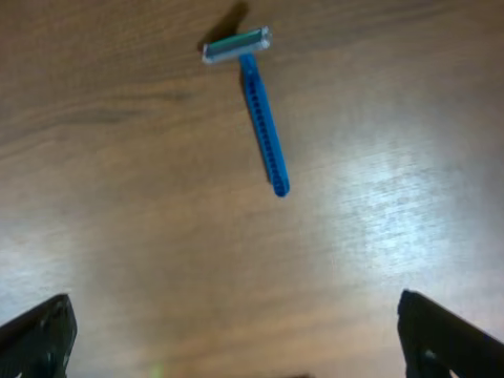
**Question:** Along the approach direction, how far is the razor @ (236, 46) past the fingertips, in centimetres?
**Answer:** Roughly 14.0 cm.

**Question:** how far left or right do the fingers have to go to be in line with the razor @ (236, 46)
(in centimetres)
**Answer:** 0.4 cm right.

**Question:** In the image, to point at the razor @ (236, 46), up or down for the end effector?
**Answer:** Up.

